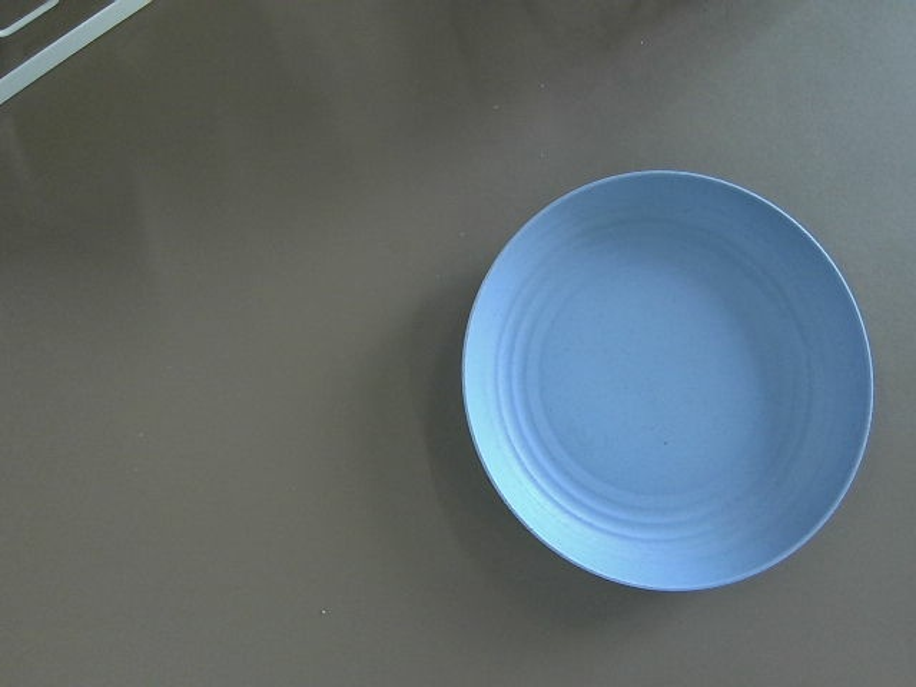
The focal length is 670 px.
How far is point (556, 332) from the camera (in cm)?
37.8
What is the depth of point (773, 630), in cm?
37.1
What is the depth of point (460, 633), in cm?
36.0
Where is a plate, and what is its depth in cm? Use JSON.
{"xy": [666, 368], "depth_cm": 38.2}
